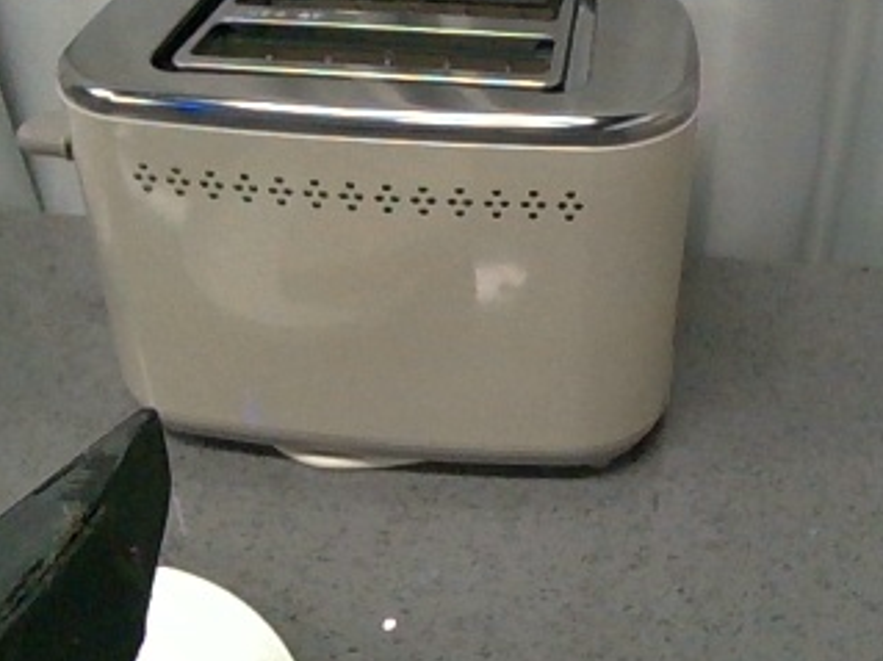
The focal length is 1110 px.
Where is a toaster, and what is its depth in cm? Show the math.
Location: (386, 192)
Opposite edges: (86, 200), (684, 227)
Size in the image = √((684 - 86)² + (227 - 200)²) = 599 px
True size ≈ 23.2 cm
Distance = focal length · true size / size in the image = 1110 · 23.2 / 599 = 43.0 cm
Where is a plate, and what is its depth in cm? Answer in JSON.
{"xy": [208, 643], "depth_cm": 39.8}
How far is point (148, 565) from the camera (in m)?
0.094
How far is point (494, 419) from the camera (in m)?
0.457
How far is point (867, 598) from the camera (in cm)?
42.7
